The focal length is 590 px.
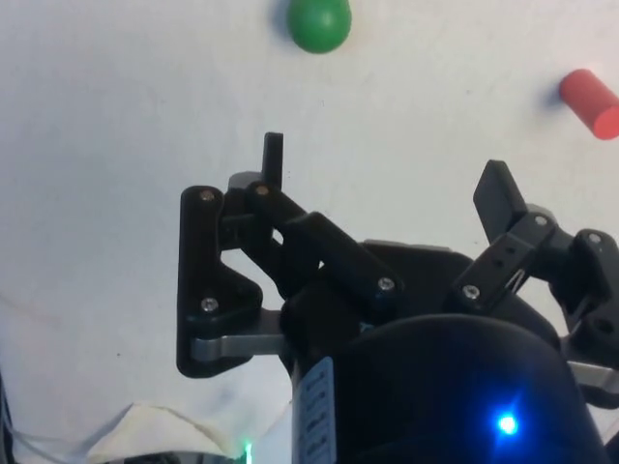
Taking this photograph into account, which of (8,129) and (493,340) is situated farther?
(8,129)

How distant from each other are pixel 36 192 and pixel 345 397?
0.45 meters

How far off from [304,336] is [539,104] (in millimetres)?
407

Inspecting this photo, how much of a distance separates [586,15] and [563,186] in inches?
6.12

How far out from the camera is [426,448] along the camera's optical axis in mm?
98

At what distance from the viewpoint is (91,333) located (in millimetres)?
603

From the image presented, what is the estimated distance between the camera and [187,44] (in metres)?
0.41

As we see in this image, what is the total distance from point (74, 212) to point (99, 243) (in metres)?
0.04

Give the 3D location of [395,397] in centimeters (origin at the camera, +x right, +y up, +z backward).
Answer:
(1.5, -2.8, -10.7)

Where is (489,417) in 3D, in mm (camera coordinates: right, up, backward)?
(31, -30, -102)

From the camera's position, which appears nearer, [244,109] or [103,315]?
[244,109]

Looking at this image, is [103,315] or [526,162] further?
[103,315]

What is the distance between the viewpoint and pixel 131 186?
490 millimetres

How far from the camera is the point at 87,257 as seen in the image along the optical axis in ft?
1.76

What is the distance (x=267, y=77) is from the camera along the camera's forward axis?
1.433ft

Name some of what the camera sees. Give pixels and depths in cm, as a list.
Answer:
- green ball [319, 21]: 37.3 cm
- upright red cylinder [590, 101]: 43.0 cm

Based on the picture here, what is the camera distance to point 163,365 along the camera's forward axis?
0.65 meters

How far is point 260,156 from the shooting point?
0.48 m
